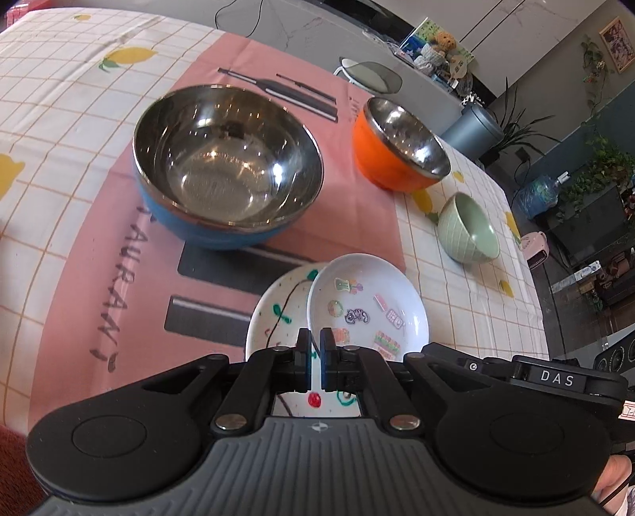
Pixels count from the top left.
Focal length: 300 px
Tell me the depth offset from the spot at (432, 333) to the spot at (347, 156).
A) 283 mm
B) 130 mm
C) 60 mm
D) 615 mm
C
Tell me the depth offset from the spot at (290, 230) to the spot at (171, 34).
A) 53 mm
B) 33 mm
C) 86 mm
A
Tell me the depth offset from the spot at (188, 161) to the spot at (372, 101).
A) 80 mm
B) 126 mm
B
